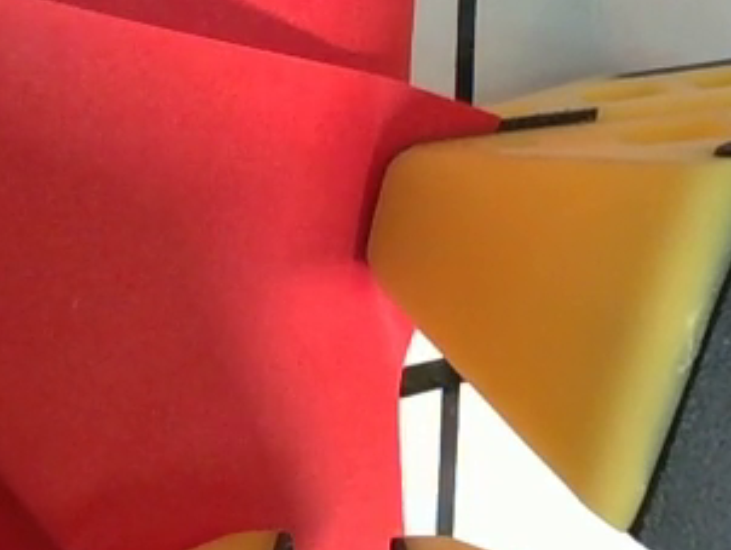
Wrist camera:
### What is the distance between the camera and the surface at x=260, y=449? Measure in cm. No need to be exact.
10 cm

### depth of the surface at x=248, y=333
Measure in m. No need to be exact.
0.10 m

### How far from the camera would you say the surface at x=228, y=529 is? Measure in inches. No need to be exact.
4 in

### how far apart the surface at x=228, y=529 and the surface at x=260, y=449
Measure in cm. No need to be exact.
1 cm

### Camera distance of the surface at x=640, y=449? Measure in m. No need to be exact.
0.08 m

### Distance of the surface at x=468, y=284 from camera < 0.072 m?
no

